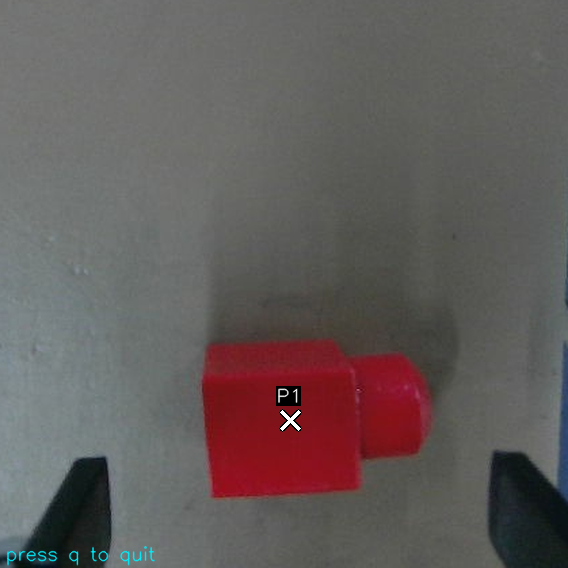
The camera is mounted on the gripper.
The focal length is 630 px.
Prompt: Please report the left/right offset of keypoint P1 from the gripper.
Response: 2 millimetres left

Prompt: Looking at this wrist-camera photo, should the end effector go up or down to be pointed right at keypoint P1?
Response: Up

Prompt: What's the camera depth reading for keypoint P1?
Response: 149 millimetres

